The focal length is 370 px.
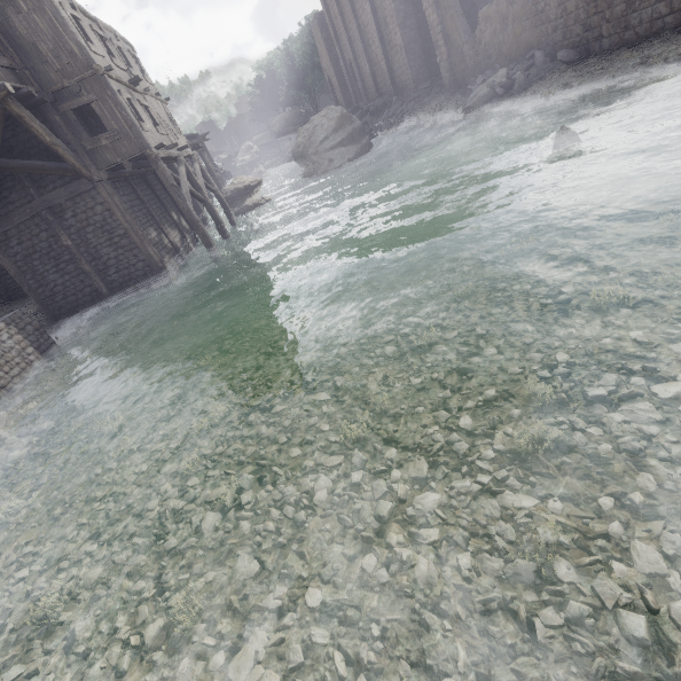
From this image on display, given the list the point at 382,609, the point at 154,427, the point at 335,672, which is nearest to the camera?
the point at 335,672

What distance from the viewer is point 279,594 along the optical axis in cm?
326

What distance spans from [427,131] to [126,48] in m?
16.0

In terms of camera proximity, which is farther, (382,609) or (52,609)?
(52,609)

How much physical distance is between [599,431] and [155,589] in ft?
15.2

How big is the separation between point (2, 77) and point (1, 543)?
13658mm

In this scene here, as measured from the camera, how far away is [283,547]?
12.0 feet

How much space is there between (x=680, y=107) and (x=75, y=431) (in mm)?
15134

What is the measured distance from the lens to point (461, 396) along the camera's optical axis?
4.45m

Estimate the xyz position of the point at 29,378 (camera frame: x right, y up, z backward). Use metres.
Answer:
(-9.13, -1.12, -10.65)

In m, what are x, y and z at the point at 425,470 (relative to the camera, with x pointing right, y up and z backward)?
(0.87, -1.33, -3.79)

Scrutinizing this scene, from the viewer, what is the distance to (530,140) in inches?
471

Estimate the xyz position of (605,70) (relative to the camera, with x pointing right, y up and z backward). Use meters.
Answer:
(9.21, 9.39, -12.77)

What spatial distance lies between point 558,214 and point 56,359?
14.1 m

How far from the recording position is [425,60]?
2710cm

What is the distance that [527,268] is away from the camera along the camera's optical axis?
6.20 meters

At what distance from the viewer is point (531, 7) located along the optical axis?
1603 centimetres

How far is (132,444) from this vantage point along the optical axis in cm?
603

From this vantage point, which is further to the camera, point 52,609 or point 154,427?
point 154,427

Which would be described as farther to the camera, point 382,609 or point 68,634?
point 68,634

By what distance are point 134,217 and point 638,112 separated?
677 inches

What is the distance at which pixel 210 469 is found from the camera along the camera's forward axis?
4.92m

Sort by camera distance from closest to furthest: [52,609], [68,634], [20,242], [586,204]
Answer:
[68,634], [52,609], [586,204], [20,242]
